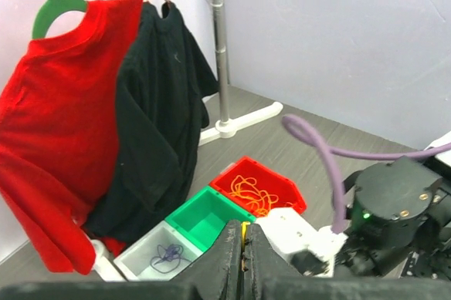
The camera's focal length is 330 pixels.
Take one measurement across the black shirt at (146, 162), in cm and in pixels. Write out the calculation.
True span ≈ 47.9 cm
Opposite edges: (126, 242), (183, 20)
Span in pixels = √((183 - 126)² + (242 - 20)²) = 229 px
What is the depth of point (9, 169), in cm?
42.6
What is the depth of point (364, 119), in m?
0.931
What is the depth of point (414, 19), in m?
0.716
